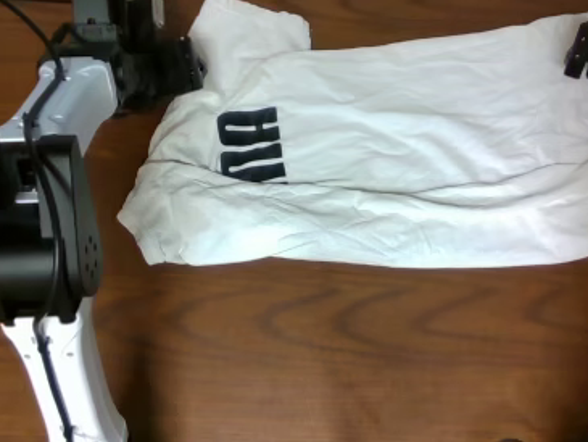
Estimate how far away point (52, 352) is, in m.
0.589
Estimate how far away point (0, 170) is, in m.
0.565
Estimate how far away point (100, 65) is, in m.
0.694
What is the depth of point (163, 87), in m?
0.894
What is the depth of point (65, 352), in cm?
59.1
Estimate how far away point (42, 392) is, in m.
0.613
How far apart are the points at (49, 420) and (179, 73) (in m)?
0.430
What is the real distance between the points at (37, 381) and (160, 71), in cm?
40.9
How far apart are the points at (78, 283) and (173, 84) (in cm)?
39.8
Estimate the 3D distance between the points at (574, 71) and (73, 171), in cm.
64.1
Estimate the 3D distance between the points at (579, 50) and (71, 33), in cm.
59.5
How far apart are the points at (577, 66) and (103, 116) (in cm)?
57.5
